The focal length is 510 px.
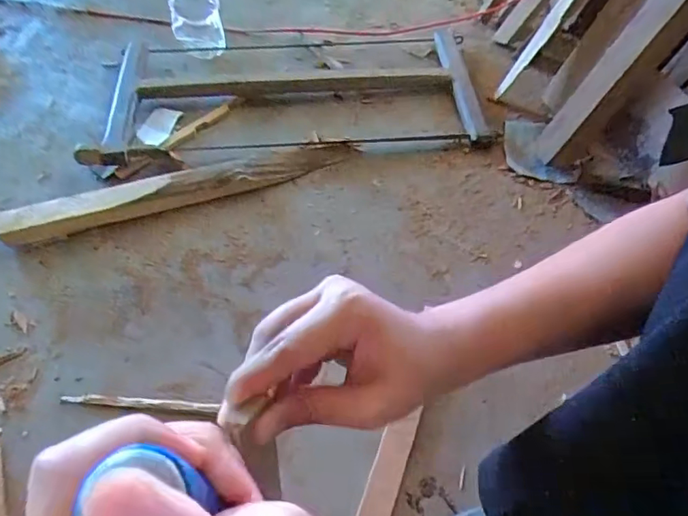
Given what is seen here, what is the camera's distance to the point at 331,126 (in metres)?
0.82

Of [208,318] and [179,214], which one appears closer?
[208,318]

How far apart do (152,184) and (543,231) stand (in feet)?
1.79

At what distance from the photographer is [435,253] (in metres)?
0.68

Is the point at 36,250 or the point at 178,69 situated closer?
the point at 36,250

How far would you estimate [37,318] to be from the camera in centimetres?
60.9

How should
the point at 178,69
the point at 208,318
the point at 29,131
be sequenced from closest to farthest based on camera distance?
the point at 208,318 → the point at 29,131 → the point at 178,69

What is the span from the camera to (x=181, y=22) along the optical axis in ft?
2.99

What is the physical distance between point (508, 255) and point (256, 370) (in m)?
0.53

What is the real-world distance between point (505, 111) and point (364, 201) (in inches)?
12.75

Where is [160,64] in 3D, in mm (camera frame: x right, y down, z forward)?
(-321, -339, 895)

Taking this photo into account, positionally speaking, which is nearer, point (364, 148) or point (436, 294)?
point (436, 294)

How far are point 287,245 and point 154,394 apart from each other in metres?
0.25

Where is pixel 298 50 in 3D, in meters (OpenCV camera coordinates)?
(-0.083, -0.377, 0.929)

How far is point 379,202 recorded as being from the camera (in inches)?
28.81

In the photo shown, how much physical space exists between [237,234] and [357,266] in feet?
0.56

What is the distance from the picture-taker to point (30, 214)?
25.92 inches

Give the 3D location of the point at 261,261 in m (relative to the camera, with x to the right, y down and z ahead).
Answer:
(-0.110, 0.004, 0.678)

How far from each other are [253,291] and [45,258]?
265mm

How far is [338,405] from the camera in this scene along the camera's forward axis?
252mm

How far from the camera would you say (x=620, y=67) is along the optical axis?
0.66m

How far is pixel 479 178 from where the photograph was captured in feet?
2.52

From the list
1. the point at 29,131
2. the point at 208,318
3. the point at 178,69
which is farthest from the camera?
the point at 178,69
